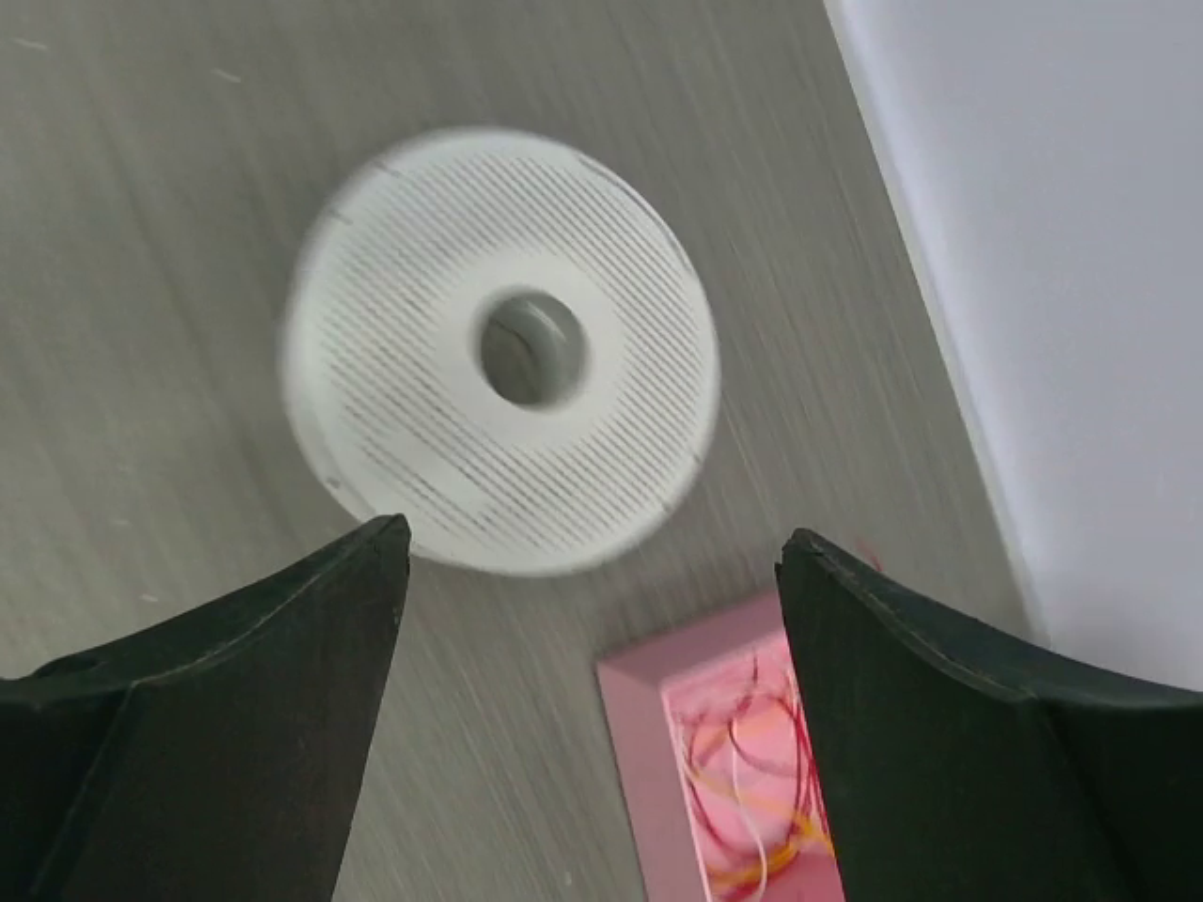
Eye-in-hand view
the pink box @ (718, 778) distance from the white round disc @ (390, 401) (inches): 11.4
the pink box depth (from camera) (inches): 16.7
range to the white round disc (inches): 11.7
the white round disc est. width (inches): 7.9
